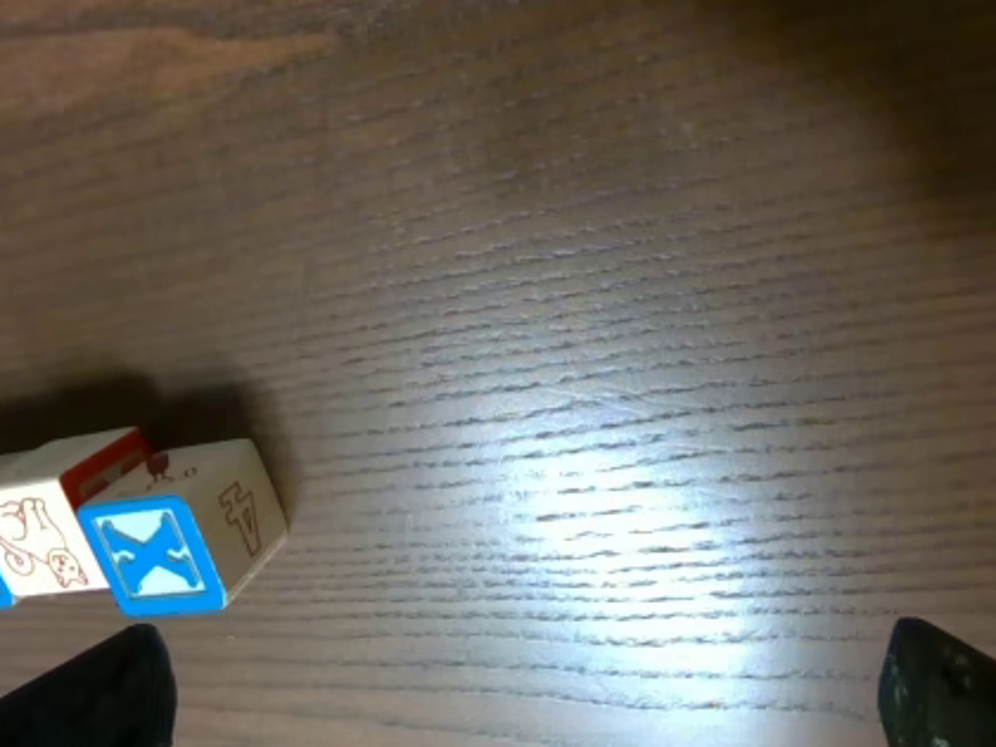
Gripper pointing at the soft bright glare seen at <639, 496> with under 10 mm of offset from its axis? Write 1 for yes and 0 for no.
0
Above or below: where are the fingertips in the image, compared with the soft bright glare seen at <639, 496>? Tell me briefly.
The fingertips appear below the soft bright glare seen at <639, 496> in the image.
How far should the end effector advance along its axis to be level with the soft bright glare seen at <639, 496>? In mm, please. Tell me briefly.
77 mm in the pointing direction.
